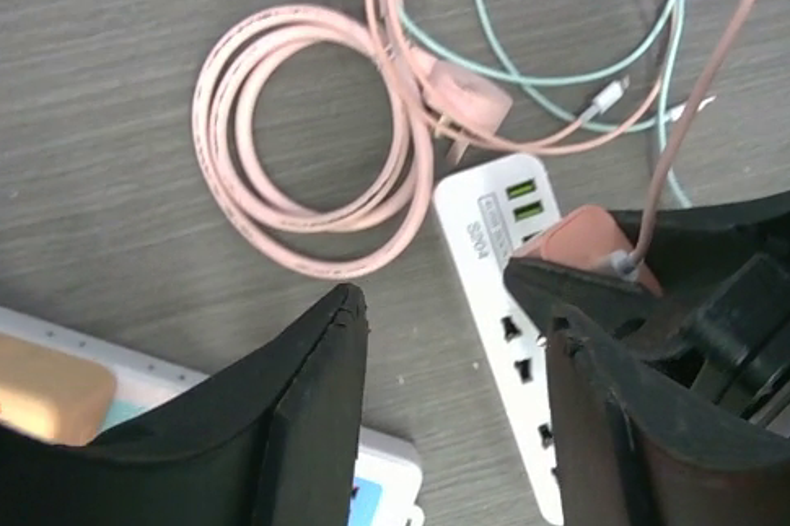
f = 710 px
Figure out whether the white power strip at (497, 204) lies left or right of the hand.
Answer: right
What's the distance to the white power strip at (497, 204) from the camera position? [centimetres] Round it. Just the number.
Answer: 29
